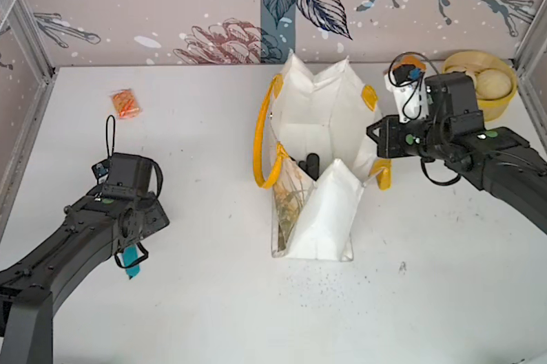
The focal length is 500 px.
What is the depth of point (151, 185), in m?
0.767
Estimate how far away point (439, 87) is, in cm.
69.2
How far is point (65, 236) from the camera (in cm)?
56.5
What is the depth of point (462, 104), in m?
0.679
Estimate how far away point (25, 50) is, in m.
1.195
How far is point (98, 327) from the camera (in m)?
0.839
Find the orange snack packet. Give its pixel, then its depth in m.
(127, 104), 1.134 m
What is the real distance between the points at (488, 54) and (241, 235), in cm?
74.1
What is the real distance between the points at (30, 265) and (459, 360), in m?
0.686
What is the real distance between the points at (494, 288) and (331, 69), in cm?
47.3
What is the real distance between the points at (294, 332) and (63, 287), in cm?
46.2
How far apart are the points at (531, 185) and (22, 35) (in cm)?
108.4
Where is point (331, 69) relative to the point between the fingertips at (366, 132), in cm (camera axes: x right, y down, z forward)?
-5.8, -11.3, 2.8
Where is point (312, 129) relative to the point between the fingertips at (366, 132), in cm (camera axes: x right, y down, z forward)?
-7.3, 0.3, 21.0
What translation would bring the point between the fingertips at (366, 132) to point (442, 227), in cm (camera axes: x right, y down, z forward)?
16.2, 18.5, 7.2
